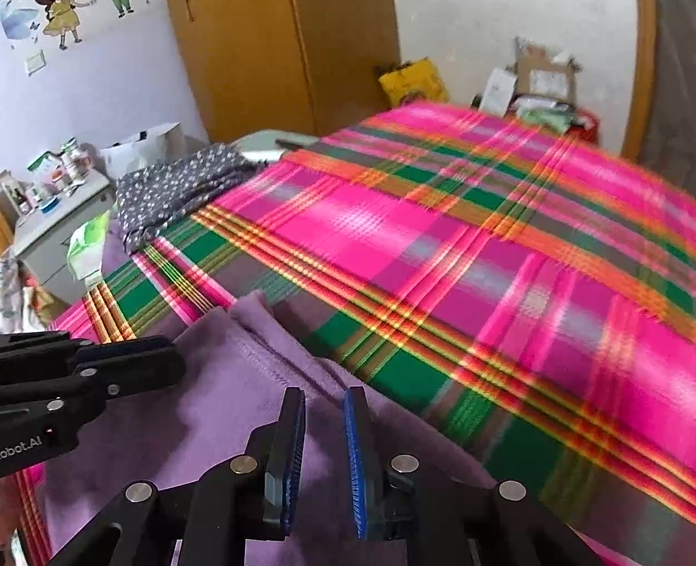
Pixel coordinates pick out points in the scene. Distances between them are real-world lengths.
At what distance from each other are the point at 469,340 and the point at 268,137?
0.818 m

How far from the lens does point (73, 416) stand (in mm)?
89

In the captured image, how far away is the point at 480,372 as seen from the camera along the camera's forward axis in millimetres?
178

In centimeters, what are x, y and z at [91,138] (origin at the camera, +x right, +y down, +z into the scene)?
(-110.9, -66.7, 111.2)

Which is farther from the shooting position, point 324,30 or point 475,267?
point 324,30

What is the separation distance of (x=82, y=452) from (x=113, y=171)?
1401mm

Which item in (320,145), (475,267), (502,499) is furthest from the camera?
(320,145)

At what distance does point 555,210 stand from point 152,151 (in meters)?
1.383

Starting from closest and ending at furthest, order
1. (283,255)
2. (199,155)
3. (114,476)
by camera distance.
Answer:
1. (114,476)
2. (283,255)
3. (199,155)

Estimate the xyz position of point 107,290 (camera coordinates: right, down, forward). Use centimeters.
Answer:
(-23.0, 0.4, 27.3)

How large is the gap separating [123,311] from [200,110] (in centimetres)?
155.9

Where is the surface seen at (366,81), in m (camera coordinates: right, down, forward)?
(0.080, -0.785, 1.182)

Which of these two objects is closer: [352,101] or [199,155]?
[199,155]

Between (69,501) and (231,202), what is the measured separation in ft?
1.019

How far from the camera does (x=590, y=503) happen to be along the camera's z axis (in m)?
0.113

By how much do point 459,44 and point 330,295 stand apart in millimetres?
1337

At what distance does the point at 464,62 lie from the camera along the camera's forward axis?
1103mm

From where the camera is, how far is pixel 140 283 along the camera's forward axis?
0.273 m

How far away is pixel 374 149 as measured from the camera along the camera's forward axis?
0.394 m

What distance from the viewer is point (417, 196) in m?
0.308

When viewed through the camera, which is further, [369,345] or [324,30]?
[324,30]

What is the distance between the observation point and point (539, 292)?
0.699 ft

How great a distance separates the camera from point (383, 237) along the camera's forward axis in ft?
0.889
